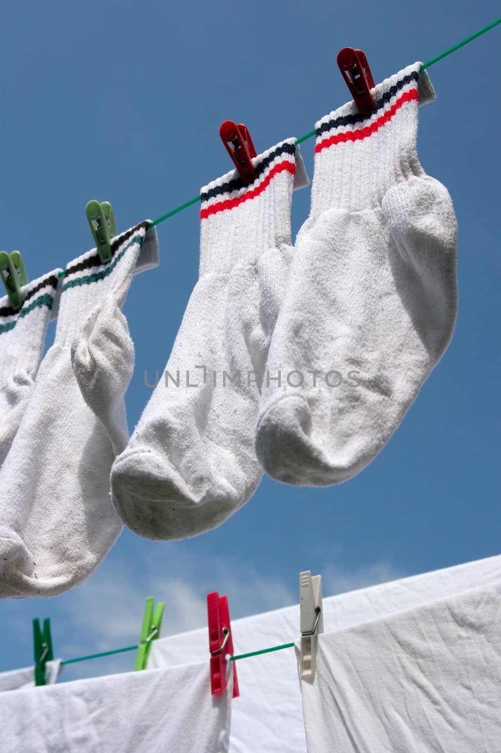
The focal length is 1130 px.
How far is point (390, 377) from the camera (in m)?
0.635
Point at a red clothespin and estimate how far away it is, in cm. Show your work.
Pixel: (219, 643)
Opposite edges: (216, 591), (223, 691)
Apparent size = √((223 - 216)² + (691 - 591)²) = 100 px
Actual size ≈ 7.0 cm
Depth = focal length · actual size / apparent size = 1130 · 7.0 / 100 = 79.1 cm
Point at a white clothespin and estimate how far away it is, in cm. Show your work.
Pixel: (310, 622)
Opposite edges: (308, 681), (310, 572)
Apparent size = √((310 - 308)² + (681 - 572)²) = 109 px
Actual size ≈ 7.4 cm
Depth = focal length · actual size / apparent size = 1130 · 7.4 / 109 = 76.7 cm
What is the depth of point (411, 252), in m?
0.660
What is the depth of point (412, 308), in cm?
66.4
